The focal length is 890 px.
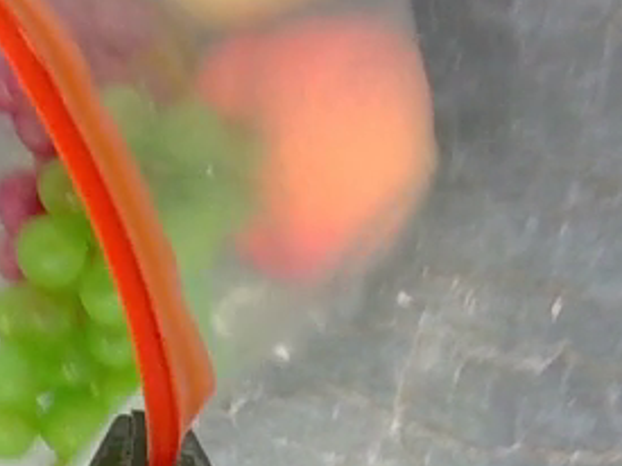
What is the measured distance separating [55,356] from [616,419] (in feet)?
0.800

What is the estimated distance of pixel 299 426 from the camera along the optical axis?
379 millimetres

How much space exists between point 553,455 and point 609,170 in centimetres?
11.6

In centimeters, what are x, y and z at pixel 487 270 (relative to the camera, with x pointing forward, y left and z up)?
(37.1, -6.9, -1.6)

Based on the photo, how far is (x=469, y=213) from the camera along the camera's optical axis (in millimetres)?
370

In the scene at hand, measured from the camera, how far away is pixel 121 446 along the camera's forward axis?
121mm

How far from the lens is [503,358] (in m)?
0.374

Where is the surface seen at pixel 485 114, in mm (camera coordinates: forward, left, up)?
(367, -66, 45)

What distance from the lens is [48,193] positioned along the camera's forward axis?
23.0 centimetres

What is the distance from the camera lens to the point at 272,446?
38.1 centimetres

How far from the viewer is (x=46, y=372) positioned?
224mm

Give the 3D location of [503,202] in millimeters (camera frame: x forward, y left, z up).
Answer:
(369, -74, 11)

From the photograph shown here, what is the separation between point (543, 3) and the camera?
1.193 feet

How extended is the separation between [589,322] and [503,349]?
3.4 centimetres

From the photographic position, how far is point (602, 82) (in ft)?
1.196

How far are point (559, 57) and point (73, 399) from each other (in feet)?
0.772
